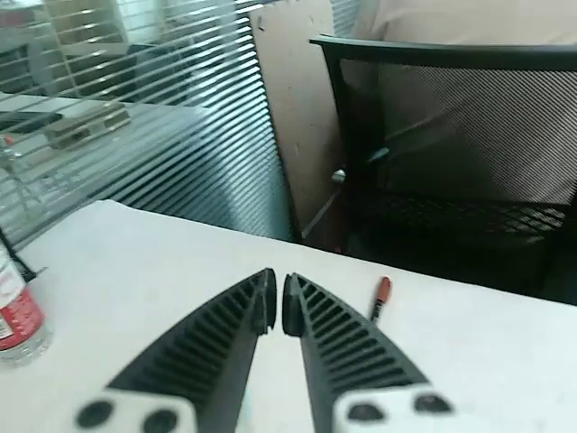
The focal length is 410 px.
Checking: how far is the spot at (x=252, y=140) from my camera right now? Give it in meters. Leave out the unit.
1.070

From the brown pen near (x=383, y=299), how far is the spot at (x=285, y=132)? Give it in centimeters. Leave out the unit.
72.4

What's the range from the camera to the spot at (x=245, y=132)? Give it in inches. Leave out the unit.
41.0

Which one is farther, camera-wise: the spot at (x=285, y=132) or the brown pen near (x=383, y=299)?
spot at (x=285, y=132)

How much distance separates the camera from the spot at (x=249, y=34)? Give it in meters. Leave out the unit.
0.981

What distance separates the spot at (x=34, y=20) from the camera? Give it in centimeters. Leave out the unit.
63.8

